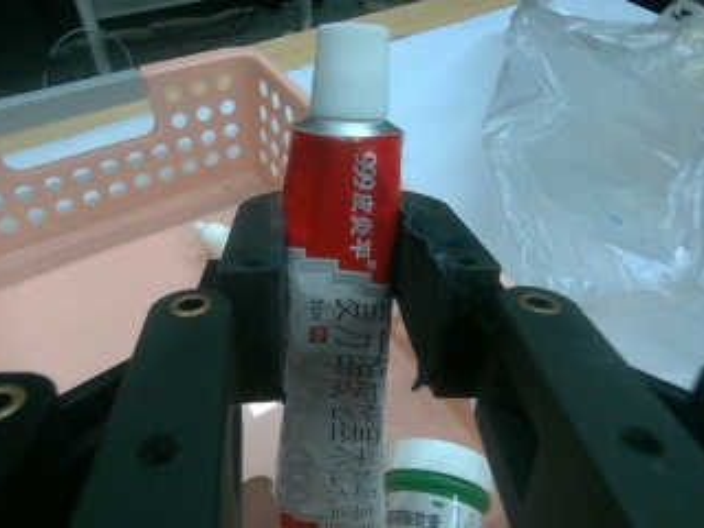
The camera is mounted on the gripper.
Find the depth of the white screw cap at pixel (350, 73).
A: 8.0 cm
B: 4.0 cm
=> A
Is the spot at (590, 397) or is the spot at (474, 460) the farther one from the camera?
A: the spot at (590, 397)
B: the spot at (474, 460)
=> B
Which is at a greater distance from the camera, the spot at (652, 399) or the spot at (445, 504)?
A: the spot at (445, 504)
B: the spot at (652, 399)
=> A
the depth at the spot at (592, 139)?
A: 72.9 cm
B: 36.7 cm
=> B
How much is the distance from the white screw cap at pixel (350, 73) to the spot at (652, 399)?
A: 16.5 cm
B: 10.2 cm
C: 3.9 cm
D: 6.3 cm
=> D
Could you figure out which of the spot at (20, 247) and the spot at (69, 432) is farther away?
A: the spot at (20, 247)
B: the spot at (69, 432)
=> A
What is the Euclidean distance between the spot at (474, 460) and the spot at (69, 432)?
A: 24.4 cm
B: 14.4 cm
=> B
